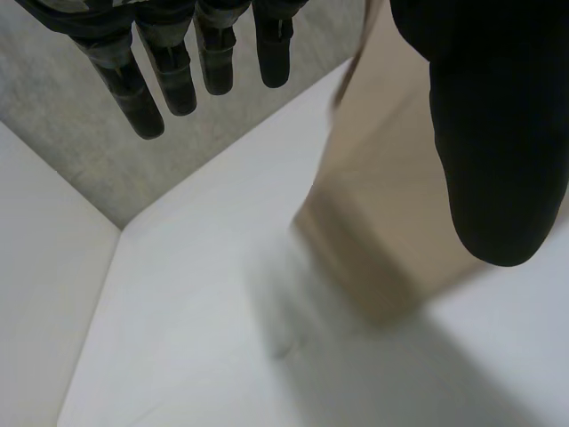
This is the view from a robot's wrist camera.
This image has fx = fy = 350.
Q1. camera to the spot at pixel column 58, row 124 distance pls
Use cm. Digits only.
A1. 65.1

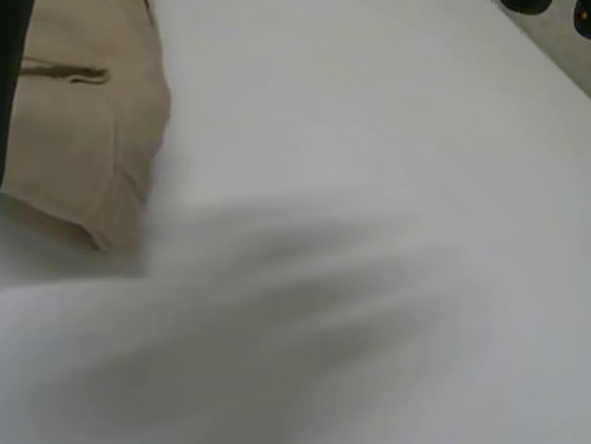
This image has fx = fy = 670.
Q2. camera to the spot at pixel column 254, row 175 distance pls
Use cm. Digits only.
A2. 41.4

